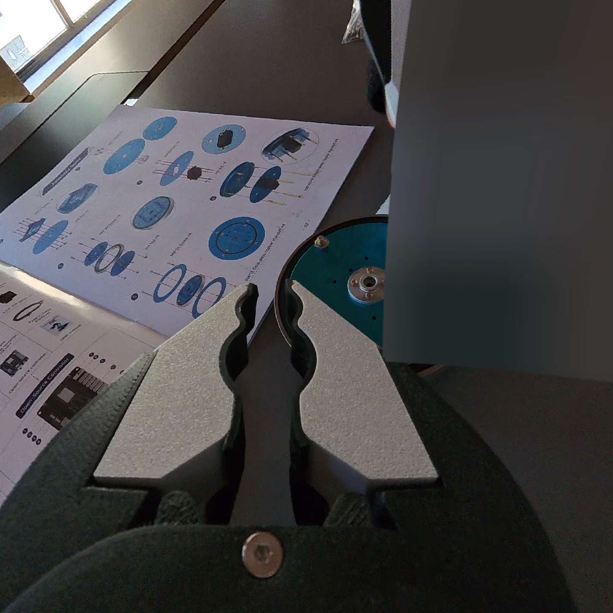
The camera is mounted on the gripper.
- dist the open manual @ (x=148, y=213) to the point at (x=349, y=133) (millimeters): 168
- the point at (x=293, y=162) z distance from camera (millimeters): 264
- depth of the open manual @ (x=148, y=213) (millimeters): 259
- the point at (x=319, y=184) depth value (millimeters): 247
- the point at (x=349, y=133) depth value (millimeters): 270
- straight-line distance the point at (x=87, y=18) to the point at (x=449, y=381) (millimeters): 4685
